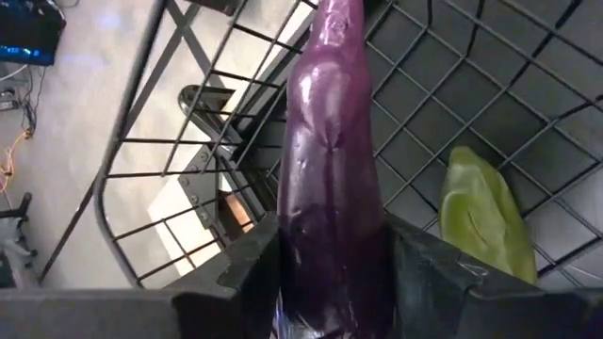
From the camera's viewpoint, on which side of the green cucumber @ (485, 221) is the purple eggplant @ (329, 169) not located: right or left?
Right.
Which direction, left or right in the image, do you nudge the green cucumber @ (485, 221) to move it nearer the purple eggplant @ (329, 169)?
Left.
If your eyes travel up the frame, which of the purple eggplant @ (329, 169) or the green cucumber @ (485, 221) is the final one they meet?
The purple eggplant.
